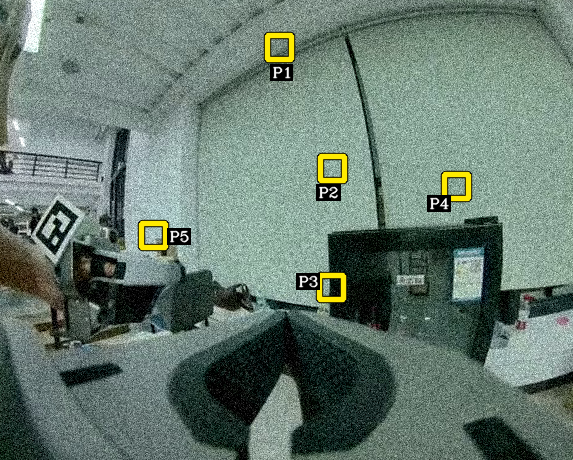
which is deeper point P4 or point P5 point P5
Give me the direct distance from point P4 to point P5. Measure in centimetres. 297.8
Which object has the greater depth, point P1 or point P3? point P1
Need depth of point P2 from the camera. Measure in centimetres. 114.1
